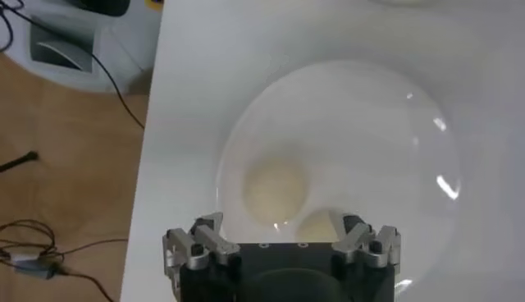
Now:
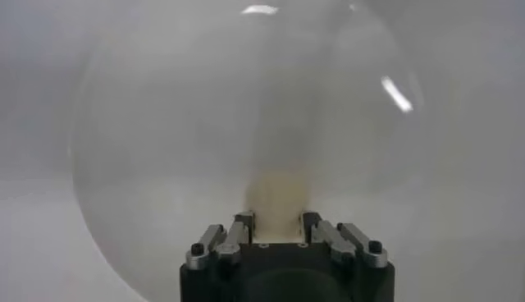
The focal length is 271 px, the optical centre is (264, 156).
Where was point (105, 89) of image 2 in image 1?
[242, 134]
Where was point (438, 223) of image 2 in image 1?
[454, 259]
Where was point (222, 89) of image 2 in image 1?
[316, 143]
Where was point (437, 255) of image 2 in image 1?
[450, 283]
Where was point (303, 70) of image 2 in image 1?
[373, 136]
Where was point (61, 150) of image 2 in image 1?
[205, 170]
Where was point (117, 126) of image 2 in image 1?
[245, 160]
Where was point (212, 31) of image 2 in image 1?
[316, 104]
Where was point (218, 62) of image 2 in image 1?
[316, 125]
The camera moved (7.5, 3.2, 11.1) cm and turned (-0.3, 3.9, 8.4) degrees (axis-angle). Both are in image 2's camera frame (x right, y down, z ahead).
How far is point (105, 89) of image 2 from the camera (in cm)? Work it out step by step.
Match in image 1: (242, 134)
Lens distortion: small
Corrected for the turn = (242, 134) rotated by (0.3, -3.9, -8.4) degrees = (220, 137)
Shift in x = 220 - 105 = 115 px
Pixels from centre = 220 - 264 = -44 px
Depth = (focal length * move right - pixels from centre * move ahead) / shift = (271 * 7.5 - (-44) * 11.1) / 115 = (2032.5 - (-488.4)) / 115 = 2520.9 / 115 = 21.9 cm
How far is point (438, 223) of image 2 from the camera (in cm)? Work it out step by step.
Match in image 1: (454, 259)
Lens distortion: small
Corrected for the turn = (454, 259) rotated by (0.3, -3.9, -8.4) degrees = (440, 227)
Shift in y = 227 - 223 = 4 px, too small to triangulate
Estimated depth ~ 29.3 cm
